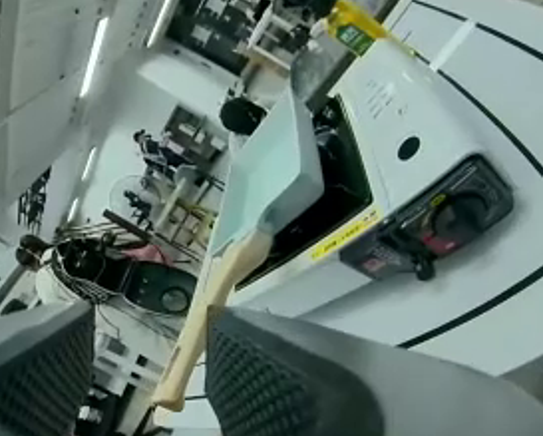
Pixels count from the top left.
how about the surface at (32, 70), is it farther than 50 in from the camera Yes.
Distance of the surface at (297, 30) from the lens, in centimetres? 366.5
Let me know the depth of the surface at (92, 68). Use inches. 121.6
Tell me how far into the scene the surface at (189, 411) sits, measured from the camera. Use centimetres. 47.9
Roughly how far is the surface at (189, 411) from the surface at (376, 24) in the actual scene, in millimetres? 671
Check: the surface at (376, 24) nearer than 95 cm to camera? Yes.
